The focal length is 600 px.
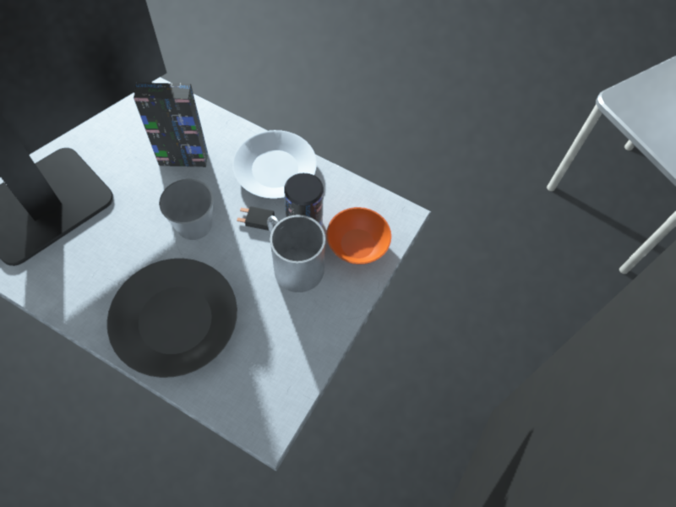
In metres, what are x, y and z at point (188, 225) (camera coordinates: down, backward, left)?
(-0.048, -1.016, 0.252)

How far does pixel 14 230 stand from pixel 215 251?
357mm

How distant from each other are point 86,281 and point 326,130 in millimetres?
1385

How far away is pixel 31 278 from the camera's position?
1.038 meters

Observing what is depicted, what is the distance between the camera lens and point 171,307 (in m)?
1.018

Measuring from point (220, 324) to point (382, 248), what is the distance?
12.14 inches

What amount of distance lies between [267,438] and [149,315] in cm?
28.6

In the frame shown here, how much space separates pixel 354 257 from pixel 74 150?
57.6cm

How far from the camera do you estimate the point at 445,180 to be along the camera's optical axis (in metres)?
2.178

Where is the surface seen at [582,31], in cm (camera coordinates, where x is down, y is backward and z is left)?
(-94.2, -256.7, -103.9)

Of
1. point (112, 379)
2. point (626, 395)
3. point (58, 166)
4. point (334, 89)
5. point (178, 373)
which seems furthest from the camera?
point (334, 89)

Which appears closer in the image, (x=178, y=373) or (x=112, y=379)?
(x=178, y=373)

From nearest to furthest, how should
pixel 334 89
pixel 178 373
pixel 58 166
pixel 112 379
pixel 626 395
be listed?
pixel 626 395
pixel 178 373
pixel 58 166
pixel 112 379
pixel 334 89

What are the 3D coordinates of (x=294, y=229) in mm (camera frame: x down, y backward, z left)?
(-41, -1021, 73)

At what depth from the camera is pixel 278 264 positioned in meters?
0.980

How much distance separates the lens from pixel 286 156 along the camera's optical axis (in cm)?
117.5

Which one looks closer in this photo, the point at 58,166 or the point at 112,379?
the point at 58,166

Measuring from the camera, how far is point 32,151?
1.005m

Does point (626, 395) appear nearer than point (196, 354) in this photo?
Yes

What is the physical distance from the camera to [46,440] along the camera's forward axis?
1.705 m

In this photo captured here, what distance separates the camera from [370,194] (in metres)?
1.144

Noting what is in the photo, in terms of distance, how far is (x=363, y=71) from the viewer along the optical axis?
7.922 ft

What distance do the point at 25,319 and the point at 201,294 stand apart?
112.5cm
